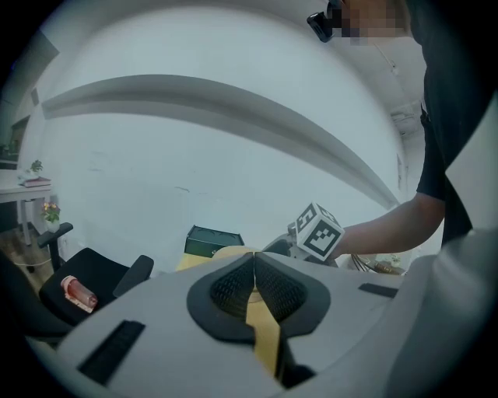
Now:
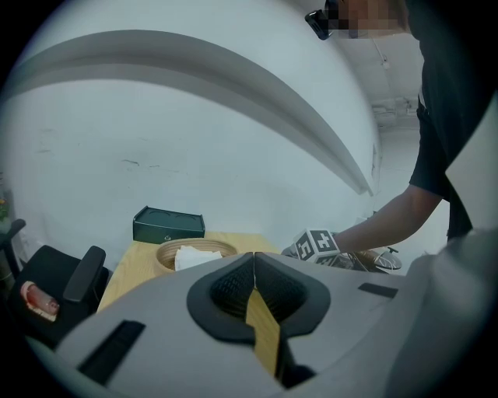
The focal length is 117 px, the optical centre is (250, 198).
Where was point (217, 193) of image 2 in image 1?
[253, 216]
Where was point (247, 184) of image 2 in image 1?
[278, 208]
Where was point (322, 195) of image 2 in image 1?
[348, 214]
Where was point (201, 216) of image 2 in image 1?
[239, 235]
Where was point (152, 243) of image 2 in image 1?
[200, 256]
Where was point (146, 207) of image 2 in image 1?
[194, 225]
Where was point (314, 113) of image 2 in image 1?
[335, 139]
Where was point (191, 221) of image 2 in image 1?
[232, 239]
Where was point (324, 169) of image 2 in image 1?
[348, 189]
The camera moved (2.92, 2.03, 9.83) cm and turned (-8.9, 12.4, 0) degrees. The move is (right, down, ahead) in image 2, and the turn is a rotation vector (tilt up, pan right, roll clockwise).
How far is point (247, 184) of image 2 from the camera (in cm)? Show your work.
Match in image 1: (278, 208)
Lens distortion: small
Without the rotation = (278, 208) rotated by (8.9, -12.4, 0) degrees = (252, 190)
Shift in y = 190 - 184 = 6 px, too small to triangulate
Estimated depth ≈ 59.1 cm
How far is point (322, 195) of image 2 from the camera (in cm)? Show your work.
Match in image 1: (348, 214)
Lens distortion: too large to triangulate
Estimated depth ≈ 100.5 cm
